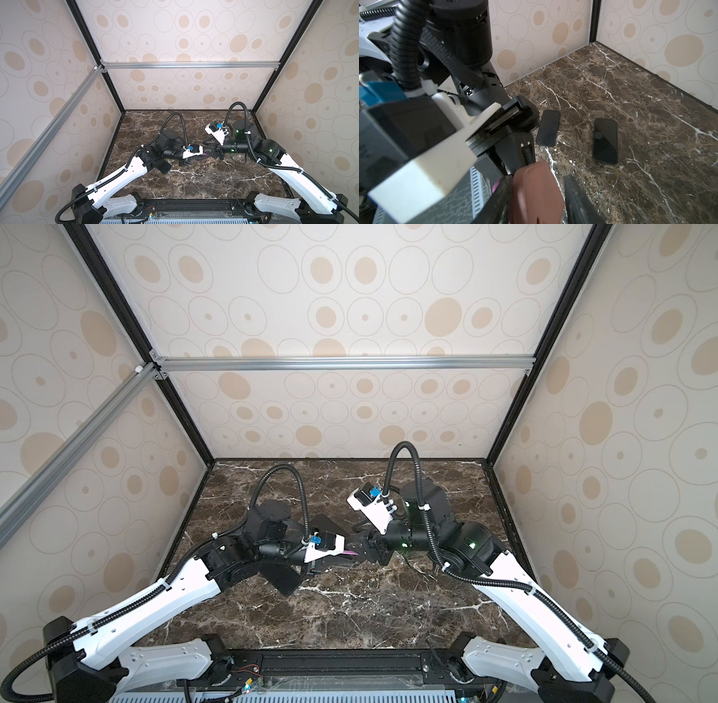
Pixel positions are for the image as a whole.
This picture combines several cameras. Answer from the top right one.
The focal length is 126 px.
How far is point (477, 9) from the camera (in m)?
0.102
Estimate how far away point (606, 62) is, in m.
0.642
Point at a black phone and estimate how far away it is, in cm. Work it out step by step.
Position in the image: (548, 128)
Endpoints: (544, 146), (552, 109)
Span in the image = sqrt((552 - 544)^2 + (146 - 109)^2) = 38 px
True span: about 14.8 cm
Depth = focal length * true span / span in the image = 126 * 14.8 / 38 = 49.1 cm
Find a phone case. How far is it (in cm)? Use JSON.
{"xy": [534, 190], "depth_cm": 9.7}
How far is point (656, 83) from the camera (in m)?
0.513
